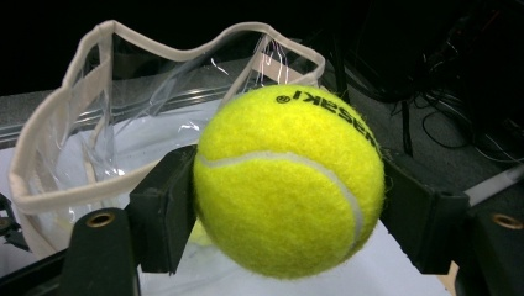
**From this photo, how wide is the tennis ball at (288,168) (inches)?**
My estimate is 2.3 inches.

